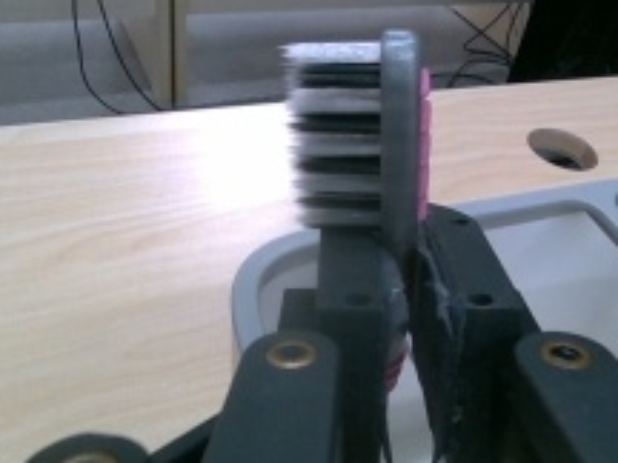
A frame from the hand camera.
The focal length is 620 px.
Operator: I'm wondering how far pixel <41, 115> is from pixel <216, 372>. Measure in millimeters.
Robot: Estimated: 1378 mm.
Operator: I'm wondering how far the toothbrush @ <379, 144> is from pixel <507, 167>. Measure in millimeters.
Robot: Estimated: 324 mm.
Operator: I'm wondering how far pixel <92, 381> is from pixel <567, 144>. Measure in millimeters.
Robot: Estimated: 340 mm.
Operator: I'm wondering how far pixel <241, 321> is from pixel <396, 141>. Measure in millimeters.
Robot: Estimated: 60 mm.
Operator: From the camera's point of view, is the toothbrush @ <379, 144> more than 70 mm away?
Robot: yes
